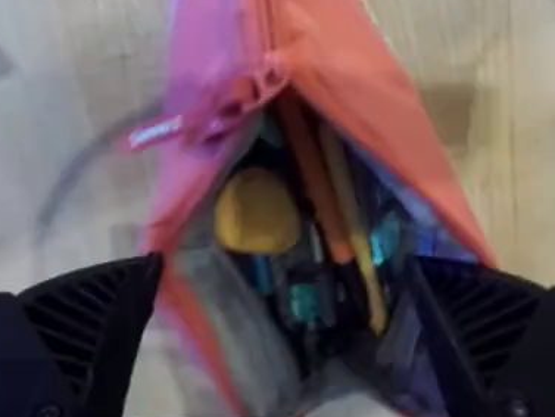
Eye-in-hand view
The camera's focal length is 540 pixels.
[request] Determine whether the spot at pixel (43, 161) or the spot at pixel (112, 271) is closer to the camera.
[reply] The spot at pixel (112, 271).
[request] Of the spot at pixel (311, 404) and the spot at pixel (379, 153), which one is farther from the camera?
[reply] The spot at pixel (311, 404).
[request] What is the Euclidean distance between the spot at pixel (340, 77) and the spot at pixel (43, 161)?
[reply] About 15.6 cm.
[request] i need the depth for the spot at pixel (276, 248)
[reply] About 24.3 cm.
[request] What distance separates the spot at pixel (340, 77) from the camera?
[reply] About 19.3 cm.
